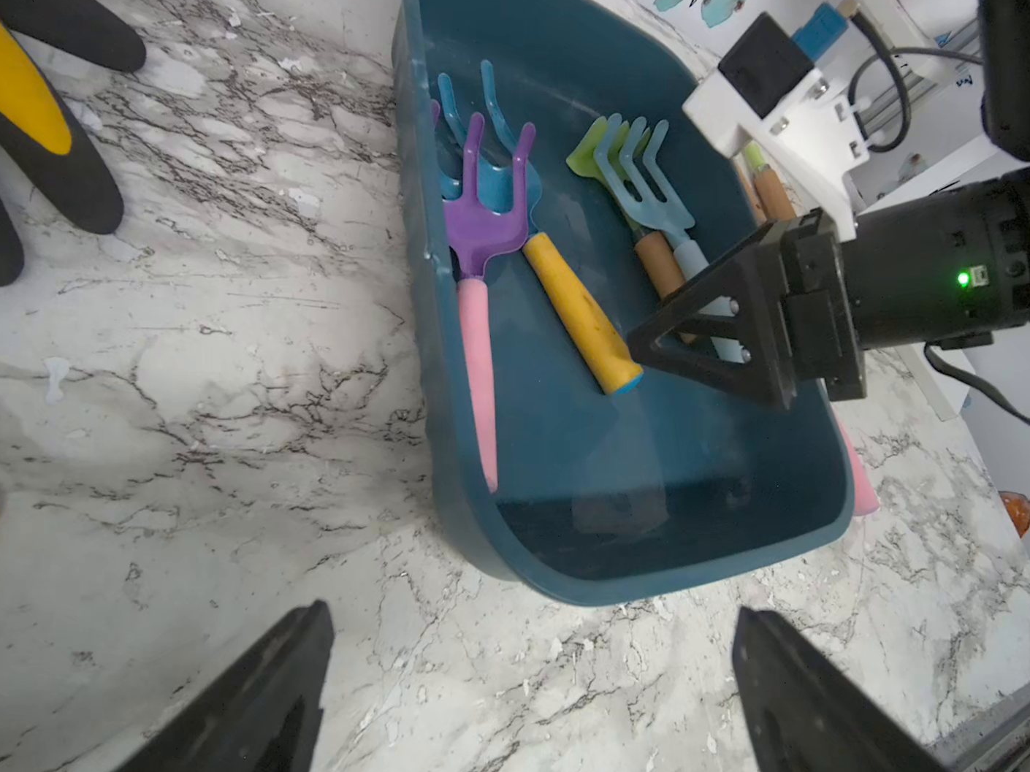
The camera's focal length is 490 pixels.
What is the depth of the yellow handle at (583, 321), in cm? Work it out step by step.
Real size ≈ 10.2 cm
Endpoints: (529, 239), (628, 389)
Apparent size = √((628 - 529)² + (389 - 239)²) = 180 px
Depth = focal length × real size / apparent size = 490 × 10.2 / 180 = 27.8 cm
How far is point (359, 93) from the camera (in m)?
0.295
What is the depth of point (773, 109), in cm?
19.8
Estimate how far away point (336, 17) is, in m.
0.310
